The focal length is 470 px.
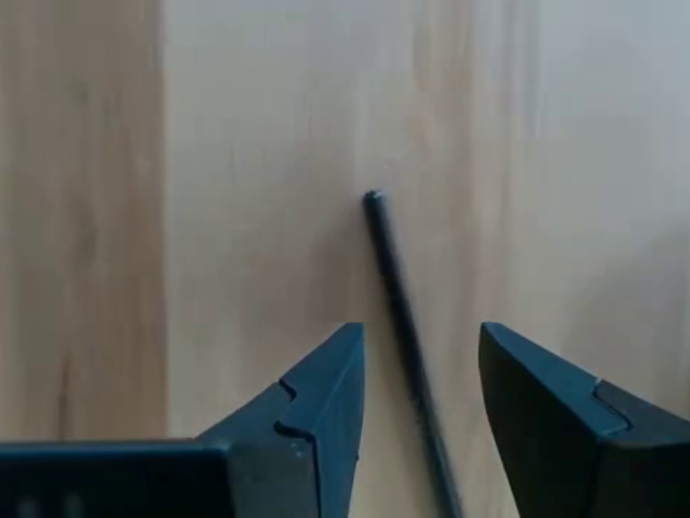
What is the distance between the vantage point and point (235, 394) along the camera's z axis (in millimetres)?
112

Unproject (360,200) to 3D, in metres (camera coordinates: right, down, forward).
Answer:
(0.004, -0.013, 0.108)

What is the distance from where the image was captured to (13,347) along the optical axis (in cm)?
11.1

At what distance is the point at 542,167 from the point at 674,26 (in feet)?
0.153

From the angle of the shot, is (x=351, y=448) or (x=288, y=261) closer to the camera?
(x=351, y=448)

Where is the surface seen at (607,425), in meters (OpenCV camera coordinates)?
(0.035, 0.022, 0.059)

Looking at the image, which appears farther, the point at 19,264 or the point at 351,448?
the point at 19,264

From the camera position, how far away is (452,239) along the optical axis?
0.109 meters

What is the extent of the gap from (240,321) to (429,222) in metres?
0.050

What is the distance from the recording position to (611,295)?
111 millimetres

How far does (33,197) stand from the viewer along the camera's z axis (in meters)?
0.108

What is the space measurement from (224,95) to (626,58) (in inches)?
3.71

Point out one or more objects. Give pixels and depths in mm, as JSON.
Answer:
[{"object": "thin dark brush", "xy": [398, 308], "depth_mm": 110}]

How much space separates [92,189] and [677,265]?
0.140 metres

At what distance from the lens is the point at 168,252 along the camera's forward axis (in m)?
0.109

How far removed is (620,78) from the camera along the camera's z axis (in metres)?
0.106

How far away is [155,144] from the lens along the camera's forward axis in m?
0.107
